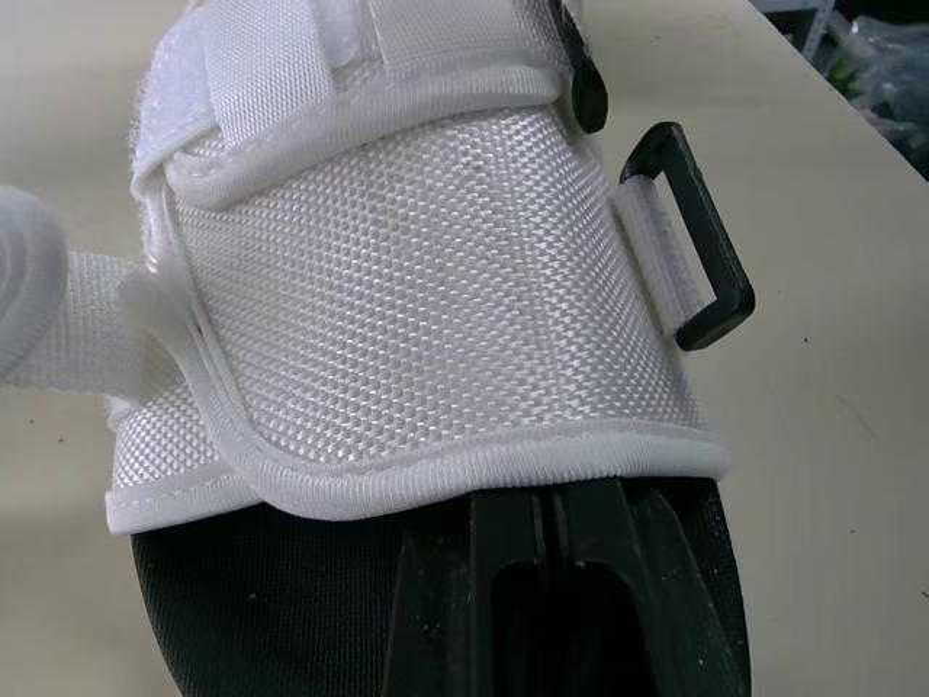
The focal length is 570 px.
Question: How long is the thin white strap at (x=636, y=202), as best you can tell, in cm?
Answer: 2.7 cm

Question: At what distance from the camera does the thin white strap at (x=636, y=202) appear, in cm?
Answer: 9.9 cm

